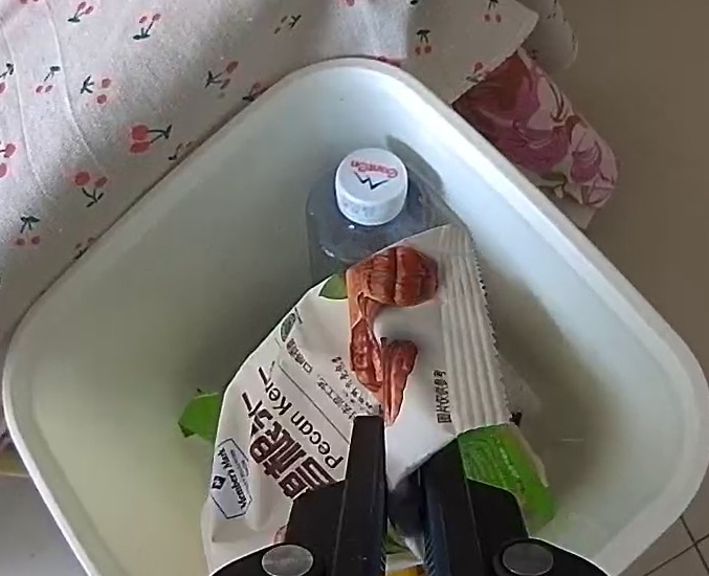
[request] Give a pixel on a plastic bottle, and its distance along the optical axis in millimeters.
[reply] (364,194), 271 mm
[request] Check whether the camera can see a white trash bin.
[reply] Yes
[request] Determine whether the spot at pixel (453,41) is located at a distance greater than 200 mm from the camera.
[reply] Yes
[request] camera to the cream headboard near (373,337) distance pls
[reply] Not in view
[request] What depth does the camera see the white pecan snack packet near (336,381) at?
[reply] ~131 mm
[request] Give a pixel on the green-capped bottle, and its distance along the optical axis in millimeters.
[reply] Not in view
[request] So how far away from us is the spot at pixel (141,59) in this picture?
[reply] ~209 mm
